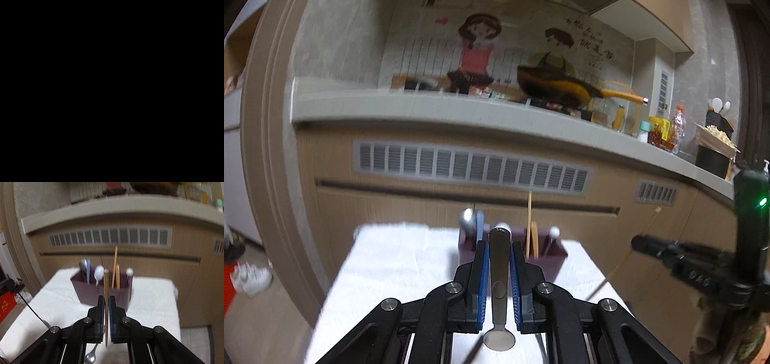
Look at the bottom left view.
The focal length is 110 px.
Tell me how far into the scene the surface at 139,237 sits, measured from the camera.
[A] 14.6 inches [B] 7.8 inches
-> A
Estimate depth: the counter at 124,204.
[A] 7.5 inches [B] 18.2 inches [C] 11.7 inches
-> C
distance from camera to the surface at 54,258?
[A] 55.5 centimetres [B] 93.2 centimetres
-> A
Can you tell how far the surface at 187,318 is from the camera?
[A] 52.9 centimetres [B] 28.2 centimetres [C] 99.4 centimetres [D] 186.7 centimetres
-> A
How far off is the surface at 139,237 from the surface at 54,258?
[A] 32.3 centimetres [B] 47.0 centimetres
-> B
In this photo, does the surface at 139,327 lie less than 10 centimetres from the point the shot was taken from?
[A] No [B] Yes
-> B
